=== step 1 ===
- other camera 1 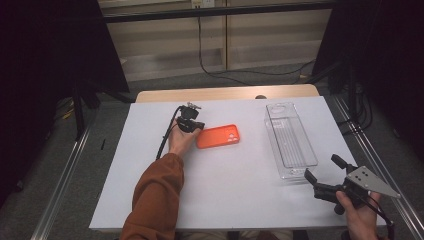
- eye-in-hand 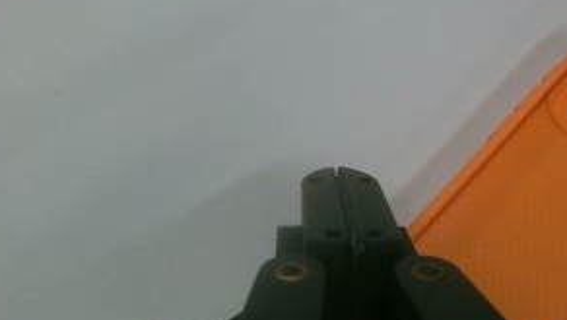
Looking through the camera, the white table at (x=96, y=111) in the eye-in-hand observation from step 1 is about 0.131 metres away.
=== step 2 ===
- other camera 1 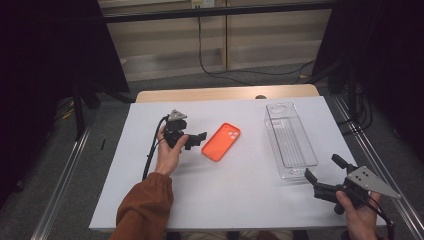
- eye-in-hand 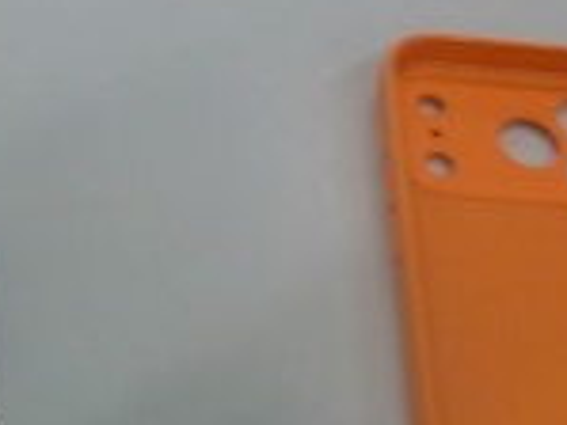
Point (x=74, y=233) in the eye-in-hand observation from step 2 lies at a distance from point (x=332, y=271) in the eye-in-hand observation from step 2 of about 0.059 metres.
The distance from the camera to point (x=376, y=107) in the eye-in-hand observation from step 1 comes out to 0.135 metres.
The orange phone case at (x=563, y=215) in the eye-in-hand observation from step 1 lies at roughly 0.119 metres from the camera.
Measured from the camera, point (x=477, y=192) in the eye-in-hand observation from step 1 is 0.122 metres away.
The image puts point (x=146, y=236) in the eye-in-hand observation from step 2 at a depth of 0.186 metres.
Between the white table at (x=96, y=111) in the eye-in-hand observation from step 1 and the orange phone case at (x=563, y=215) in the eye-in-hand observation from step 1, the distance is 0.143 metres.
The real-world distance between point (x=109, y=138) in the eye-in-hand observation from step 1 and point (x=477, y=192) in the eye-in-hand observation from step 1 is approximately 0.110 metres.
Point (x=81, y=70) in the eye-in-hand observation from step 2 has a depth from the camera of 0.216 metres.
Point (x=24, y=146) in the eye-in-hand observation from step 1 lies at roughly 0.125 metres from the camera.
